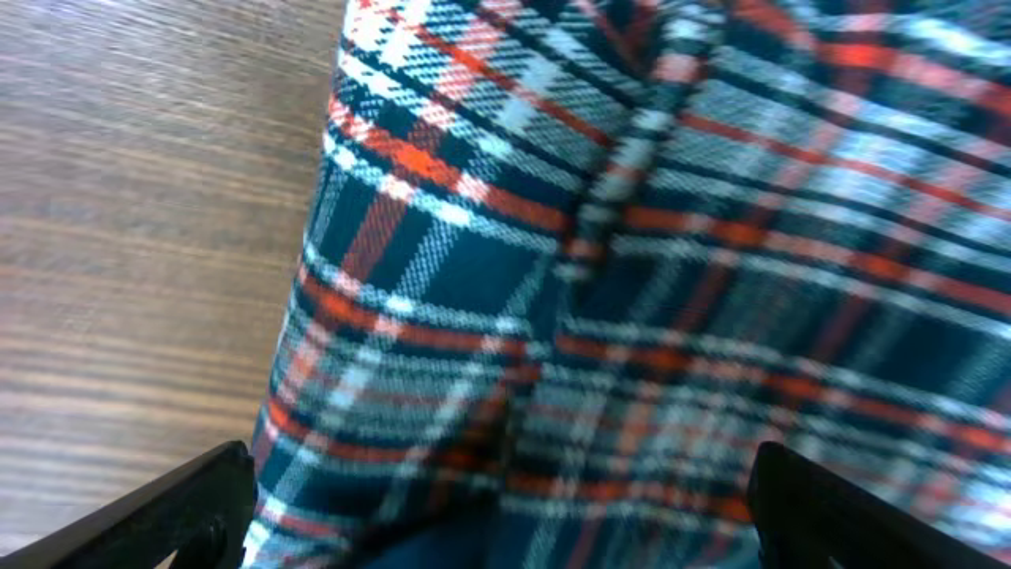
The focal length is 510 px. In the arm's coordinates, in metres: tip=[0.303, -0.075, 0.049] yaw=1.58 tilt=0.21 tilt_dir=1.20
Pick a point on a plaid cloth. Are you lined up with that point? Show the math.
Plaid cloth: pixel (664, 271)
Spot straight below the gripper: (479, 370)
Error right in the image ≈ 0.040 m
Error up in the image ≈ 0.025 m
Image right, in the arm's axes = (cos(yaw), sin(yaw)) = (cos(1.58), sin(1.58)) = (-0.009, 1.000)
Image up, in the arm's axes = (-sin(yaw), cos(yaw)) = (-1.000, -0.009)
Move = error right · image right + error up · image up = 0.040 · (-0.009, 1.000) + 0.025 · (-1.000, -0.009) = (-0.025, 0.040) m
New position = tip + move = (0.303, -0.075) + (-0.025, 0.040) = (0.278, -0.035) m
Length of the move = √((-0.025)² + 0.040²) = 0.047 m
Lined up (within 0.02 m)? 0.047 ≥ 0.02, so no
